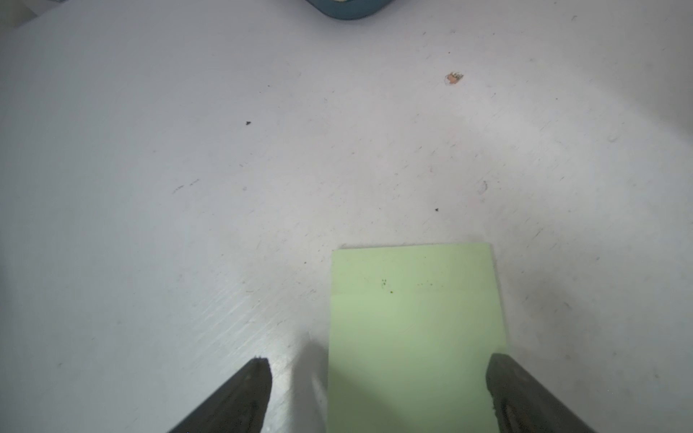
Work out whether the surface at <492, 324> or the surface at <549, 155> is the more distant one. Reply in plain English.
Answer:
Looks like the surface at <549, 155>.
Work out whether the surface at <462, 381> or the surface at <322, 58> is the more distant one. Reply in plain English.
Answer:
Looks like the surface at <322, 58>.
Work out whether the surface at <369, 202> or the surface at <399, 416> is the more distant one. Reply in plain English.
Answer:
Looks like the surface at <369, 202>.
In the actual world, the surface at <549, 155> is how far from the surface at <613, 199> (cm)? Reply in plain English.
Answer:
About 3.5 cm apart.
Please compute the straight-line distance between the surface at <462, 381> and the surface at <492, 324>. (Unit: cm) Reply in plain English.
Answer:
2.7 cm or so.
